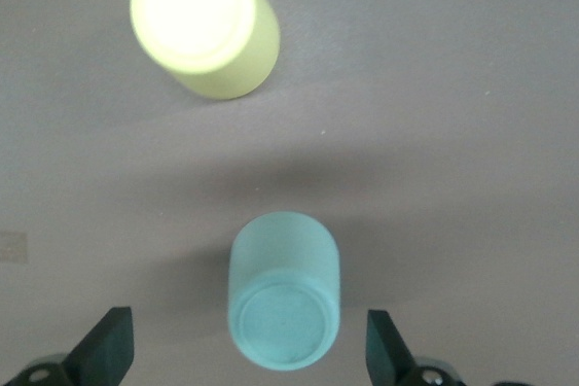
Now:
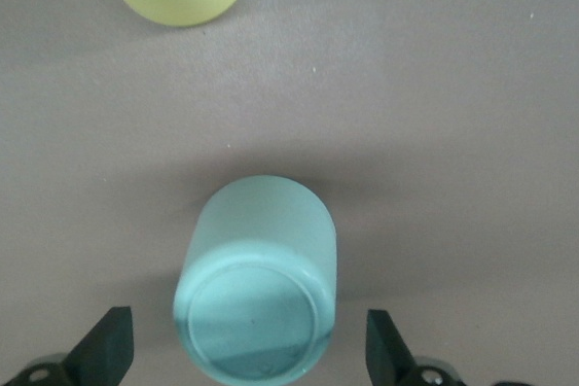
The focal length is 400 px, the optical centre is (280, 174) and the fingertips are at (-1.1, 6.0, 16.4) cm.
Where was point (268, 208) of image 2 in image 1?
[289, 241]
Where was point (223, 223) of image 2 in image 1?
[257, 254]
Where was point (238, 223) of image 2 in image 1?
[268, 255]
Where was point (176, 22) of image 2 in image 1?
[220, 97]
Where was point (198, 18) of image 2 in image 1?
[237, 94]
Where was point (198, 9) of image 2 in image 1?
[238, 90]
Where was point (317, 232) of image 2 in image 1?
[325, 257]
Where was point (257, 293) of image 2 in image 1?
[285, 305]
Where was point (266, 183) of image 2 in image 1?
[286, 220]
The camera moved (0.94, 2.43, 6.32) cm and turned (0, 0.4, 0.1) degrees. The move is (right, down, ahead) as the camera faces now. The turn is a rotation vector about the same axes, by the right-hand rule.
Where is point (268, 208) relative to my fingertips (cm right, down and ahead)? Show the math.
In image 1: (289, 241)
Lens distortion: small
With the camera's turn undone = (289, 241) rotated by (0, -0.4, -0.1) degrees = (286, 241)
Parallax in y = 241 − 208 = 33 px
Pixels from centre = 241 − 174 = 67 px
Depth = (focal length × move down − pixels from centre × move ahead) ÷ parallax = (400 × 2.43 − 67 × 6.32) ÷ 33 = (972 − 423.44) ÷ 33 = 548.56 ÷ 33 = 16.6 cm
Right of the camera = (x − centre x) × depth ÷ focal length = (268 − 280) × 16.6 ÷ 400 = -0.5 cm
Down from the camera = (y − centre y) × depth ÷ focal length = (208 − 174) × 16.6 ÷ 400 = 1.4 cm
From the fingertips = (right, down, depth) − fingertips = (-0.5, 1.4, 16.6) − (-1.1, 6.0, 16.4) = (0.6, -4.6, 0.2) cm
Is that point where the fingertips would close? no
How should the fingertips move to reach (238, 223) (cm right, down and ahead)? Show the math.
In image 1: (268, 255)
Lens distortion: small
With the camera's turn undone = (268, 255) rotated by (0, -0.4, -0.1) degrees = (265, 255)
Parallax in y = 255 − 223 = 32 px
Pixels from centre = 255 − 174 = 81 px
Depth = (focal length × move down − pixels from centre × move ahead) ÷ parallax = (400 × 2.43 − 81 × 6.32) ÷ 32 = (972 − 511.92) ÷ 32 = 460.08 ÷ 32 = 14.4 cm
Right of the camera = (x − centre x) × depth ÷ focal length = (238 − 280) × 14.4 ÷ 400 = -1.5 cm
Down from the camera = (y − centre y) × depth ÷ focal length = (223 − 174) × 14.4 ÷ 400 = 1.8 cm
From the fingertips = (right, down, depth) − fingertips = (-1.5, 1.8, 14.4) − (-1.1, 6.0, 16.4) = (-0.4, -4.2, -2.0) cm
Is that point where the fingertips would close? no
